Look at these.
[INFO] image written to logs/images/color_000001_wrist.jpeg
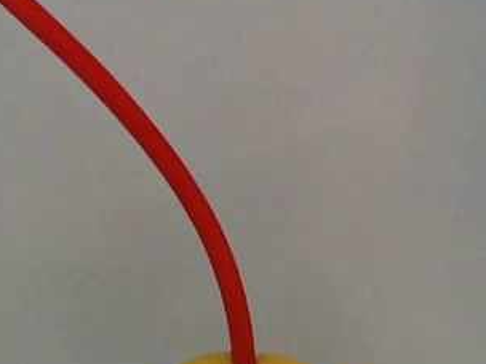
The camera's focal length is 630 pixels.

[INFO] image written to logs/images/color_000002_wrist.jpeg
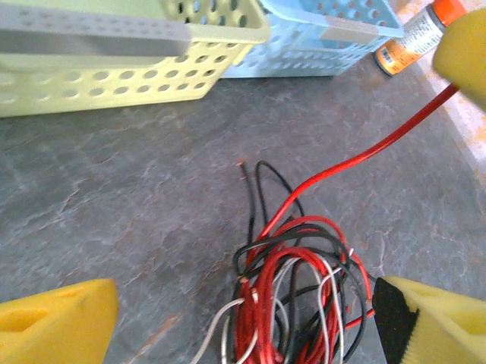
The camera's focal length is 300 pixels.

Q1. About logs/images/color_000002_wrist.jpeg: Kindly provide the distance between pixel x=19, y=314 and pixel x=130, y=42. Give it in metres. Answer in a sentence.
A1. The distance separating pixel x=19, y=314 and pixel x=130, y=42 is roughly 0.109 m.

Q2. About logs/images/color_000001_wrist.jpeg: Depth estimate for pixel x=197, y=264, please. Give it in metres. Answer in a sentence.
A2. The picture puts pixel x=197, y=264 at a depth of 0.126 m.

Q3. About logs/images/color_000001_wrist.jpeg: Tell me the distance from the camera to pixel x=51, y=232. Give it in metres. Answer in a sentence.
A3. Along the camera's viewing axis, pixel x=51, y=232 is 0.125 m out.

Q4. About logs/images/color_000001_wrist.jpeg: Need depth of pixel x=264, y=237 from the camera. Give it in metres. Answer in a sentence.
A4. The camera sees pixel x=264, y=237 at a depth of 0.126 m.

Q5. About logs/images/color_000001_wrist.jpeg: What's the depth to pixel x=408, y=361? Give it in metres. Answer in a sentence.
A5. Pixel x=408, y=361 sits 0.127 m from the camera.

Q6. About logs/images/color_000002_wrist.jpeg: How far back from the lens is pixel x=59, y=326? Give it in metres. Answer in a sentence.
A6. Pixel x=59, y=326 lies at roughly 0.068 m from the camera.

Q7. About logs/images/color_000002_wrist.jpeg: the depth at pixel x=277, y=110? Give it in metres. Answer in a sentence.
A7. In camera coordinates, pixel x=277, y=110 has a depth of 0.289 m.

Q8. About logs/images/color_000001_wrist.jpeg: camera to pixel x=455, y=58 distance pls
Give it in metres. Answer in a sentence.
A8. The range from the camera to pixel x=455, y=58 is 0.129 m.

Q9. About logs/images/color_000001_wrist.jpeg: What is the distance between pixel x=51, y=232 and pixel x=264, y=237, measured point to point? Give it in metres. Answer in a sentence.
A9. Measured point to point, pixel x=51, y=232 and pixel x=264, y=237 are 0.042 m apart.

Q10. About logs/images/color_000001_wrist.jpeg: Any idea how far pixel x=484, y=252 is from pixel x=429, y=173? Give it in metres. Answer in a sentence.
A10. The segment joining pixel x=484, y=252 and pixel x=429, y=173 has a length of 0.020 m.

